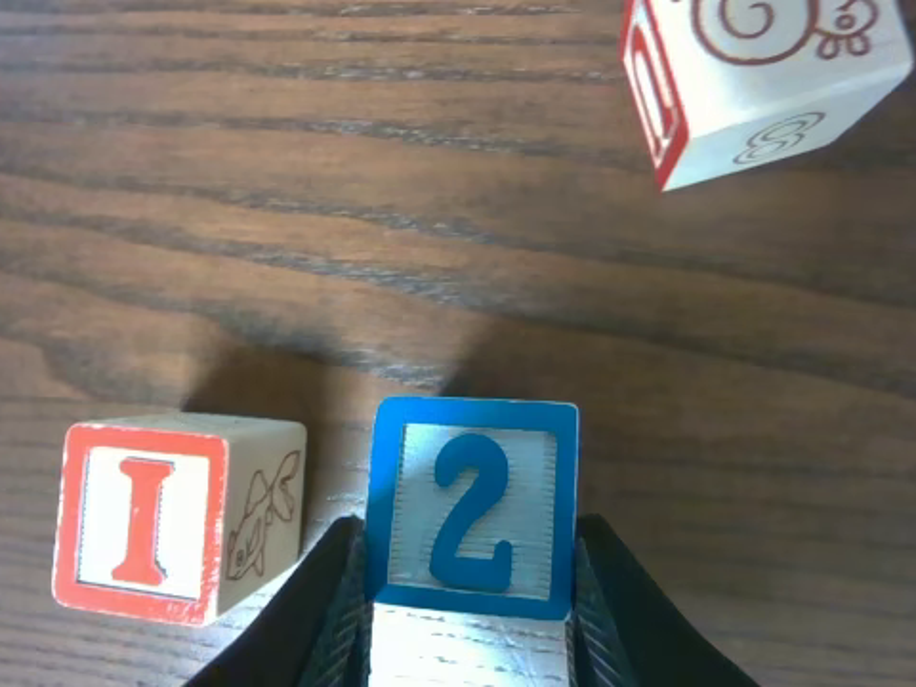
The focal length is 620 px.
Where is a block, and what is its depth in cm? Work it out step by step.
Pixel: (182, 479)
Edge pixels: (59, 509), (301, 527)
Apparent size = sqrt((301 - 59)**2 + (527 - 509)**2) = 243 px
Physical size ~ 4.1 cm
Distance = focal length * physical size / apparent size = 620 * 4.1 / 243 = 10.5 cm
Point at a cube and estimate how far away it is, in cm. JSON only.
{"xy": [758, 75], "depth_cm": 8.6}
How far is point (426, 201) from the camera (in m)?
0.125
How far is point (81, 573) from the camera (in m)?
0.099
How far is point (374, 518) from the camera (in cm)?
8.8
